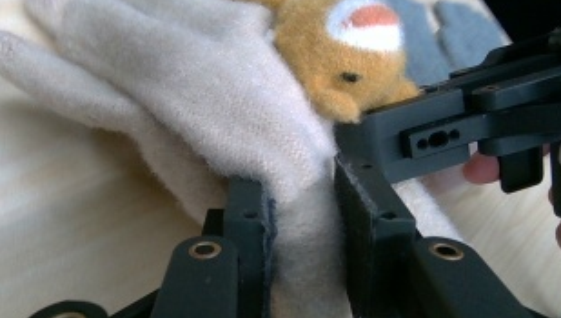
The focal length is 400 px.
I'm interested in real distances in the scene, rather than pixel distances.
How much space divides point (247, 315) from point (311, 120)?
48 millimetres

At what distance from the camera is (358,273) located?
0.082 meters

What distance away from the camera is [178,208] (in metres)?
0.160

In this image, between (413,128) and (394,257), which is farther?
(413,128)

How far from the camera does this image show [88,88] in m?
0.102

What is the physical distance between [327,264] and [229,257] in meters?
0.030

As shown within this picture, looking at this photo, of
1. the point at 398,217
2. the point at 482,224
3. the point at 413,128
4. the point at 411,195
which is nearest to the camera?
the point at 398,217

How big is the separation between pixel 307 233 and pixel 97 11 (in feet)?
0.281

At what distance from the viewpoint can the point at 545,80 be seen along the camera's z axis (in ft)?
0.373

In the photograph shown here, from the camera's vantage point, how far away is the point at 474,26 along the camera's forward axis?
14.15 inches

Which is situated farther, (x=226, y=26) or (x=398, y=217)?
(x=226, y=26)

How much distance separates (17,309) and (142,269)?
40mm

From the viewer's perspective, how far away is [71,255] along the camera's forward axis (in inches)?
5.25

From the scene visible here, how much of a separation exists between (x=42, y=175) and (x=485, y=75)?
0.164 metres

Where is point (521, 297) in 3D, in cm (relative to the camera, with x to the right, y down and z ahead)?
(15.3, 8.8, 25.2)

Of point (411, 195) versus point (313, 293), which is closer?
point (313, 293)

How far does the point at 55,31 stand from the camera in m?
0.158

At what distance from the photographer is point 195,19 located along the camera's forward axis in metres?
0.109

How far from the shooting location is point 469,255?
0.070 m

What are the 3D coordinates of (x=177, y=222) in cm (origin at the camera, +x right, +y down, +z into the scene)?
(-4.2, 2.6, 15.7)

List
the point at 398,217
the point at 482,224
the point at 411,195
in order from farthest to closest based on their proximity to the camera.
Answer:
1. the point at 482,224
2. the point at 411,195
3. the point at 398,217

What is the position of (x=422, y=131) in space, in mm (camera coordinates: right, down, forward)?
(35, -7, 99)

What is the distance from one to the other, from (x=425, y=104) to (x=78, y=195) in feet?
0.399
